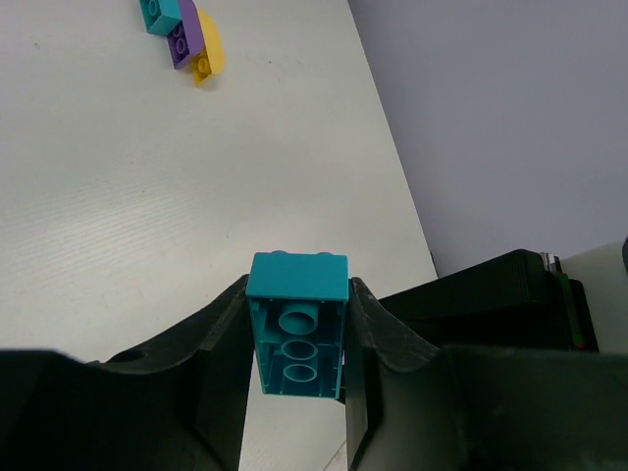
The spot at (432, 272) lies at roughly 69.1 centimeters from the camera.
As far as I can tell, the spot at (615, 256) is 13.9 centimeters from the camera.
From the lens, the spot at (525, 145) is about 58.0 centimeters away.
